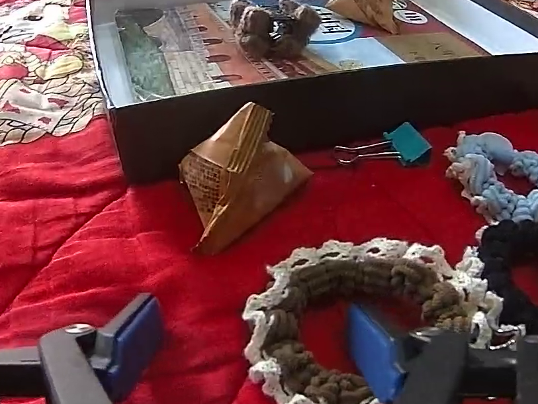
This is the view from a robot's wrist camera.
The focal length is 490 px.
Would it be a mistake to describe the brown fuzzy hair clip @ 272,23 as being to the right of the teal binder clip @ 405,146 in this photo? yes
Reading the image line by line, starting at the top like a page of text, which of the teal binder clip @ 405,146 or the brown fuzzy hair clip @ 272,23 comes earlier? the brown fuzzy hair clip
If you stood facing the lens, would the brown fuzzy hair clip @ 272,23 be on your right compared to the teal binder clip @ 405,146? yes
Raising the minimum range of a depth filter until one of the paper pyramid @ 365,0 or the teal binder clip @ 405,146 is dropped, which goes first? the teal binder clip
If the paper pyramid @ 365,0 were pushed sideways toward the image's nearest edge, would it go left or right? right
